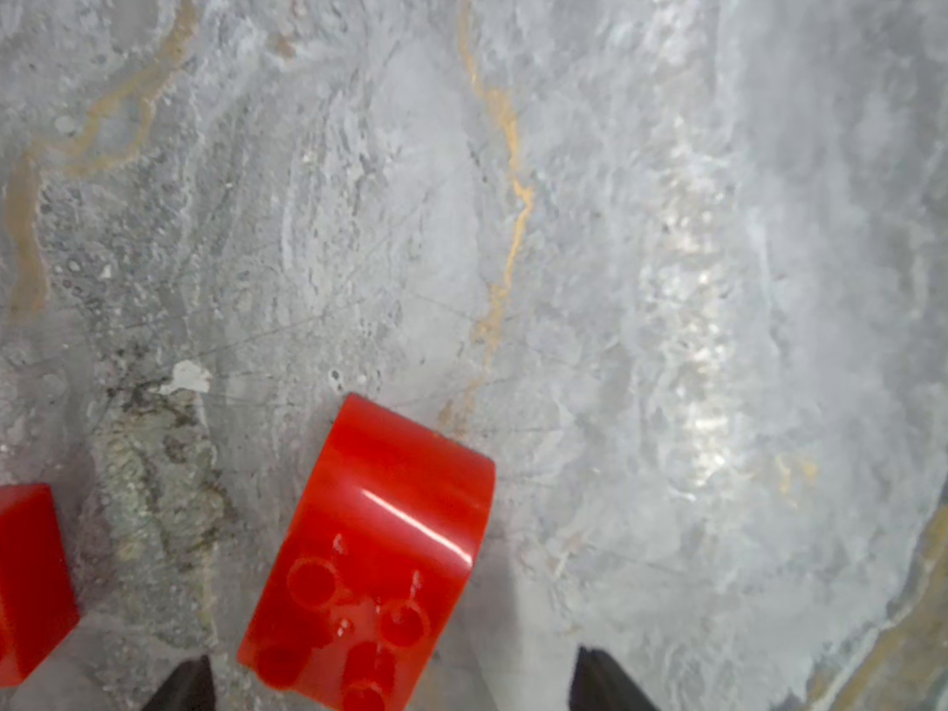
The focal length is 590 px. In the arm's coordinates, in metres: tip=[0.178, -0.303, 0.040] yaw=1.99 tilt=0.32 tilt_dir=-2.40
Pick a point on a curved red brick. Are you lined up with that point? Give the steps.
Curved red brick: pixel (369, 565)
Going straight down, the gripper lands at: (394, 680)
Gap right in the image ≈ -0.004 m
Gap up in the image ≈ 0.019 m
Image right, in the arm's axes = (cos(yaw), sin(yaw)) = (cos(1.99), sin(1.99)) = (-0.407, 0.913)
Image up, in the arm's axes = (-sin(yaw), cos(yaw)) = (-0.913, -0.407)
Move = gap right × image right + gap up × image up = -0.004 × (-0.407, 0.913) + 0.019 × (-0.913, -0.407) = (-0.016, -0.011) m
New position = tip + move = (0.178, -0.303) + (-0.016, -0.011) = (0.162, -0.314) m
Distance to move = √((-0.016)² + (-0.011)²) = 0.019 m
Lined up (within 0.02 m)? 0.019 < 0.02, so yes
